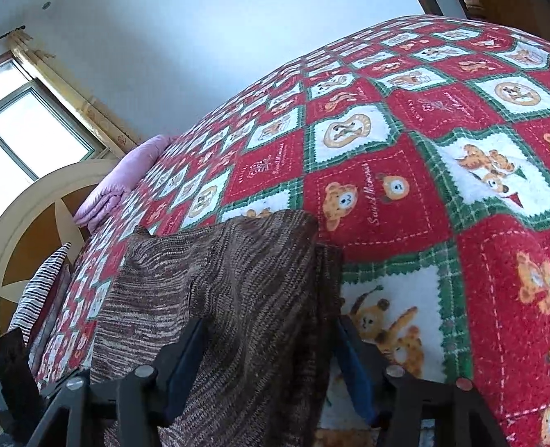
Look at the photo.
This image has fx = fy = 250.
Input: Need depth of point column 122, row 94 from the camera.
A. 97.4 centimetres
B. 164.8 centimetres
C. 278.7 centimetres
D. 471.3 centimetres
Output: B
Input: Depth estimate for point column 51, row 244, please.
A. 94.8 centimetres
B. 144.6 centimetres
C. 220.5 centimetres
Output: A
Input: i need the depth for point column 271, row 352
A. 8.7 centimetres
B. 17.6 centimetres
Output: A
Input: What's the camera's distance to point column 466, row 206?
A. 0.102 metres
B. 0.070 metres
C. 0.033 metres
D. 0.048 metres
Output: A
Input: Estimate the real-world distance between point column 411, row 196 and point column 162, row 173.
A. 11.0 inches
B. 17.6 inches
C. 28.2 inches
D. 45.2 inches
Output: C
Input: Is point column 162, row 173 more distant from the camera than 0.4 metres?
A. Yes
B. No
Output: A
